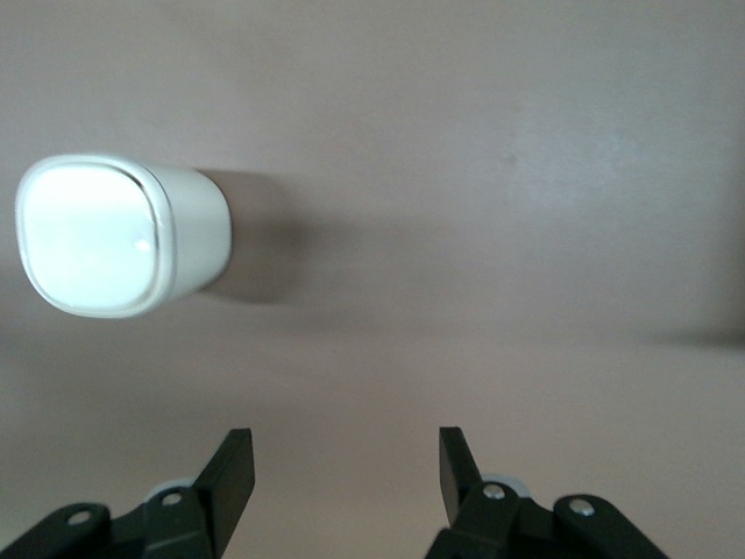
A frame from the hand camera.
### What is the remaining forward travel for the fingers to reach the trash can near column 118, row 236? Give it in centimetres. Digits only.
20.2

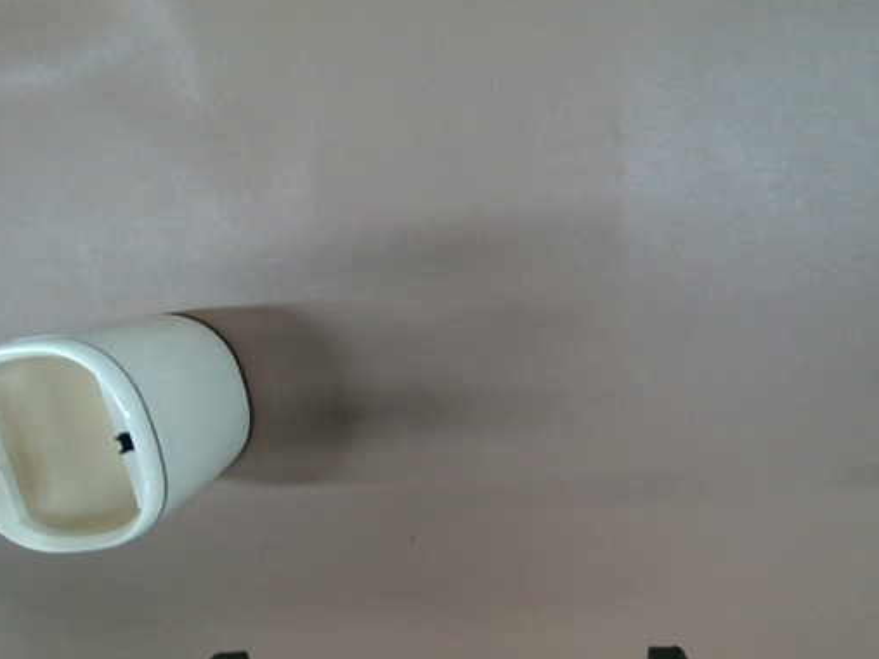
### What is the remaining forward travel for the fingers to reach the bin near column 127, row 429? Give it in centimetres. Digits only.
22.9

